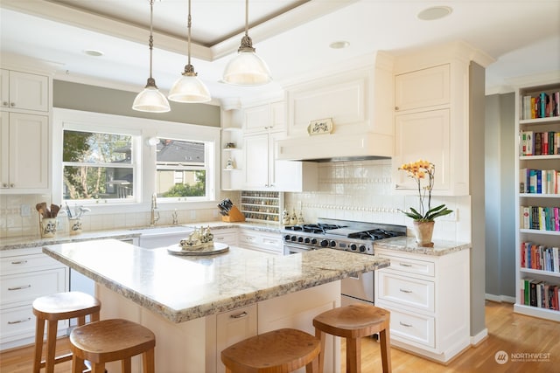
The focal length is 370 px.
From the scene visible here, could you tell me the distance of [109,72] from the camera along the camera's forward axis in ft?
12.7

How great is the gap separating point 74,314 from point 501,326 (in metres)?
3.85

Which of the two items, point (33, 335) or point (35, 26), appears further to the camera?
point (33, 335)

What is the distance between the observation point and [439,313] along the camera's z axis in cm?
294

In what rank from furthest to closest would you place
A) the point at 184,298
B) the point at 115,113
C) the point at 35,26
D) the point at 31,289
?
the point at 115,113
the point at 31,289
the point at 35,26
the point at 184,298

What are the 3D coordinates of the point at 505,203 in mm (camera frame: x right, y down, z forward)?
(2719, 201, 4488)

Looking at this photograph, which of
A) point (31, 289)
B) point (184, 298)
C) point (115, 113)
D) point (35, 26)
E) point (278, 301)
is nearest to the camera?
point (184, 298)

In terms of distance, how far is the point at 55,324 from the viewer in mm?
2139

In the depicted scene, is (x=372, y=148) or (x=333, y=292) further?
(x=372, y=148)

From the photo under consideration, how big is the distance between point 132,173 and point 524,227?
4563 mm

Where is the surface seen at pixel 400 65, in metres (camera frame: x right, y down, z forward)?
(1.11, -1.12, 3.44)

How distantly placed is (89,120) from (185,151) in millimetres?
1277

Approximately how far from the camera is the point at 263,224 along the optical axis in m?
4.96

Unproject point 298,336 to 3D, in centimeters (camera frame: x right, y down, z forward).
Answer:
(8, 67, 165)

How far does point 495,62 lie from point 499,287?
2.71 m

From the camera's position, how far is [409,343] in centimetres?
313

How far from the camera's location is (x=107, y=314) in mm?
2451

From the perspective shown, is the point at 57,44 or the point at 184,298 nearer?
the point at 184,298

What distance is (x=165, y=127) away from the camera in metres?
4.71

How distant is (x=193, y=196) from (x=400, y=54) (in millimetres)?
3180

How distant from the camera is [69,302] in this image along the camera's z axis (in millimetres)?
2244

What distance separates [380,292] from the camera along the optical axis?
10.8 feet

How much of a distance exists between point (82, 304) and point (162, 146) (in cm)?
282
